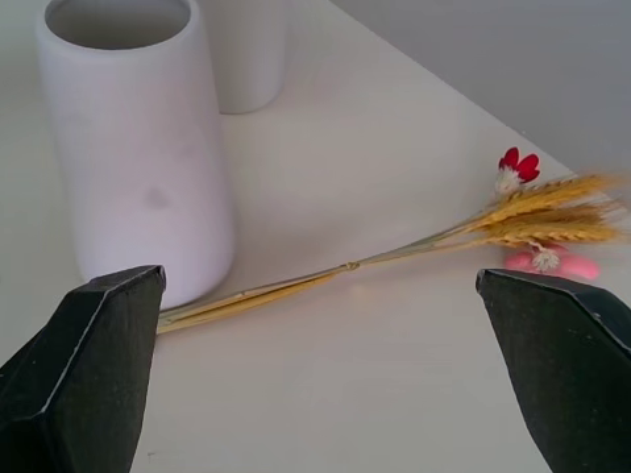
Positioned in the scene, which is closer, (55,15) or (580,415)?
(580,415)

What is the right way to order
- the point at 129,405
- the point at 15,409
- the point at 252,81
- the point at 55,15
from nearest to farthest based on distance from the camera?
the point at 15,409 < the point at 129,405 < the point at 55,15 < the point at 252,81

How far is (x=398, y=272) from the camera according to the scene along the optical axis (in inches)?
12.06

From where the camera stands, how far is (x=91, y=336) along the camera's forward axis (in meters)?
0.066

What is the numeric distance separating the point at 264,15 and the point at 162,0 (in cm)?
12.5

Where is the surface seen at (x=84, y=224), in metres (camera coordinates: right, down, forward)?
(-0.097, -0.005, 0.212)

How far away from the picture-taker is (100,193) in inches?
7.59

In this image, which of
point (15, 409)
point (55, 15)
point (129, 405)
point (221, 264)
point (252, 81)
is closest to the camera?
point (15, 409)

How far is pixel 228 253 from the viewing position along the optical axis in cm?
25.3

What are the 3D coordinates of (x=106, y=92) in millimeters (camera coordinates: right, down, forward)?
(-68, -47, 165)

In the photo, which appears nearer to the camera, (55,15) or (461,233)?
(55,15)

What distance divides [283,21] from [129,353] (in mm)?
290

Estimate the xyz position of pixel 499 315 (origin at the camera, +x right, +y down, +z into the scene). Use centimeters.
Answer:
(3.4, 1.5, 9.9)

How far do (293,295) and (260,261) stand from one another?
0.084 ft

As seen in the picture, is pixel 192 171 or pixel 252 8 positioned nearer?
pixel 192 171

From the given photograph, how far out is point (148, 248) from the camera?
208 millimetres

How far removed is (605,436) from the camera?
0.071m

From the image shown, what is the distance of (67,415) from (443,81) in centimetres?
45.1

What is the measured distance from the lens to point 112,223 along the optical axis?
0.202 m

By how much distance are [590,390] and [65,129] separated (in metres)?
0.177

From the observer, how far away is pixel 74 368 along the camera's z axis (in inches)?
2.42

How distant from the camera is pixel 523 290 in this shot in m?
0.091
